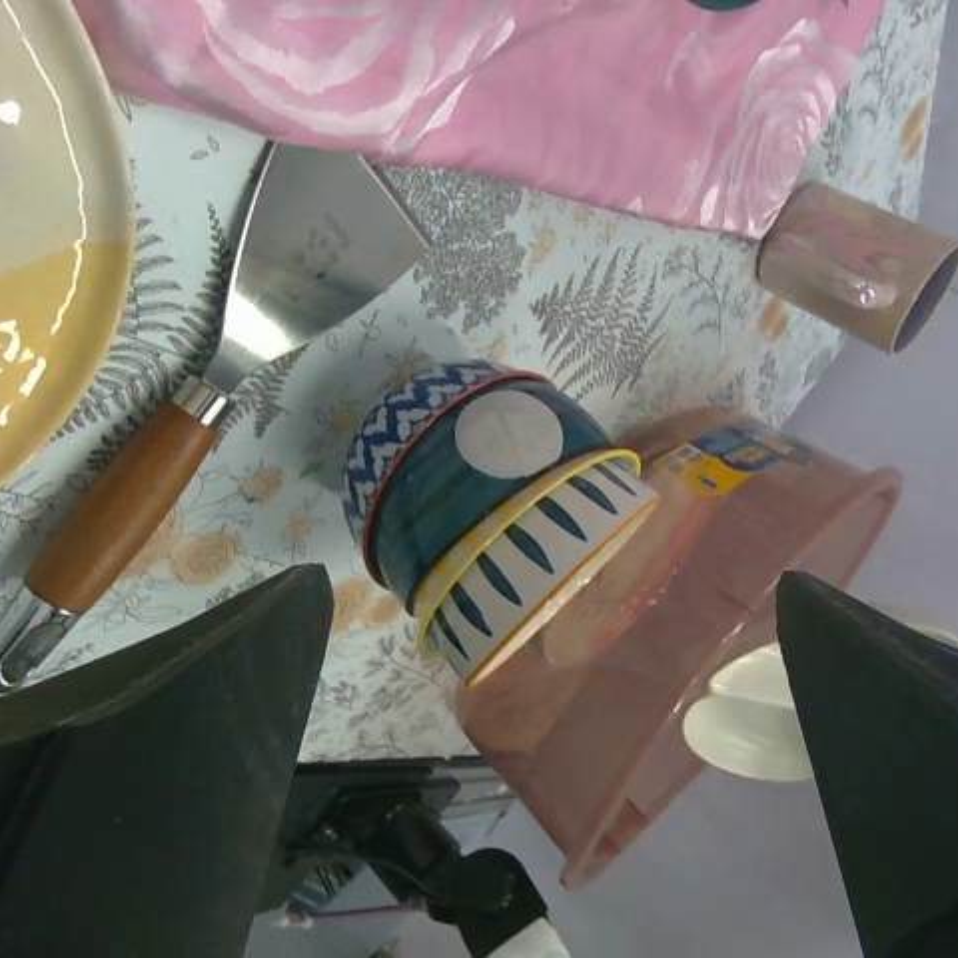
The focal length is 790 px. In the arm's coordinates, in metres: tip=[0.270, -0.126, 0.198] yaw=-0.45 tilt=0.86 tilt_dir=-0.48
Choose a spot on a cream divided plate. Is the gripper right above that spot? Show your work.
Cream divided plate: pixel (34, 194)
Going straight down, the gripper lands at: (115, 253)
Offset right in the image ≈ -0.009 m
Offset up in the image ≈ 0.019 m
Image right, in the arm's axes = (cos(yaw), sin(yaw)) = (cos(-0.45), sin(-0.45)) = (0.900, -0.435)
Image up, in the arm's axes = (-sin(yaw), cos(yaw)) = (0.435, 0.900)
Move = offset right × image right + offset up × image up = -0.009 × (0.900, -0.435) + 0.019 × (0.435, 0.900) = (0.000, 0.021) m
New position = tip + move = (0.270, -0.126) + (0.000, 0.021) = (0.270, -0.105) m
Length of the move = √(0.000² + 0.021²) = 0.021 m
Lined up (within 0.02 m)? 0.021 ≥ 0.02, so no
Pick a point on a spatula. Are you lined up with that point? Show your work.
Spatula: pixel (330, 238)
Going straight down, the gripper lands at: (115, 253)
Offset right in the image ≈ 0.072 m
Offset up in the image ≈ -0.036 m
Image right, in the arm's axes = (cos(yaw), sin(yaw)) = (cos(-0.45), sin(-0.45)) = (0.900, -0.435)
Image up, in the arm's axes = (-sin(yaw), cos(yaw)) = (0.435, 0.900)
Move = offset right × image right + offset up × image up = 0.072 × (0.900, -0.435) + (-0.036) × (0.435, 0.900) = (0.049, -0.064) m
New position = tip + move = (0.270, -0.126) + (0.049, -0.064) = (0.319, -0.190) m
Length of the move = √(0.049² + (-0.064)²) = 0.081 m
Lined up (within 0.02 m)? 0.081 ≥ 0.02, so no
